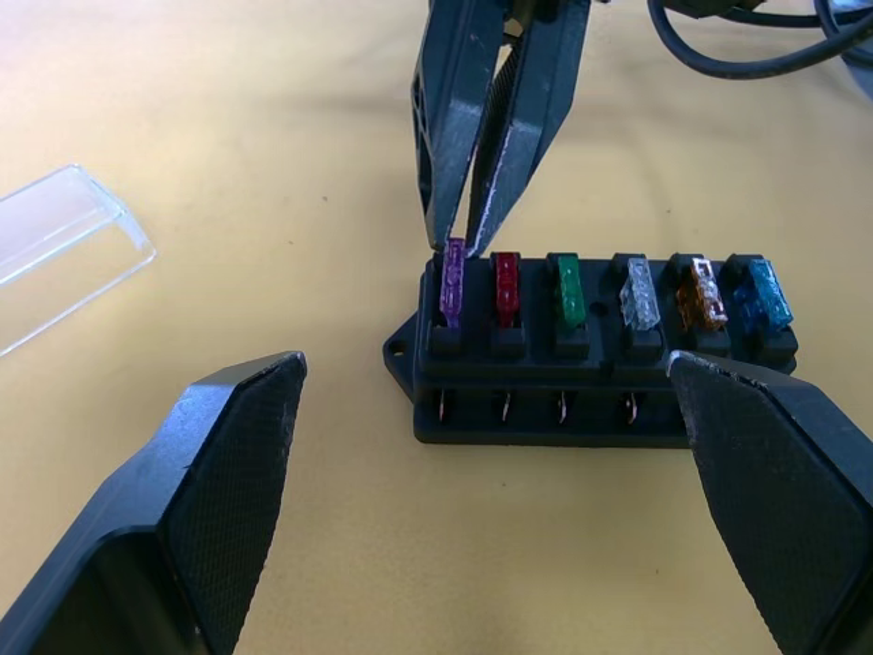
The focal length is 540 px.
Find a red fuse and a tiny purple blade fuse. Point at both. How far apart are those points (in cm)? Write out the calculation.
Red fuse: at (505, 259), depth ≈ 13.5 cm
Tiny purple blade fuse: at (453, 259), depth ≈ 13.1 cm
Gap in the image plane ≈ 1.3 cm
Depth gap = 13.5 − 13.1 = 0.4 cm
Distance = √(gap in the image plane² + depth gap²) = √(1.3² + 0.4²) = 1.4 cm
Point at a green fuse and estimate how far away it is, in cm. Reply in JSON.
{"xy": [568, 292], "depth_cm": 13.1}
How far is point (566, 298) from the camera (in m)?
0.13
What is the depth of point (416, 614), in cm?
12.5
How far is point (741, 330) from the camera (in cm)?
13.8
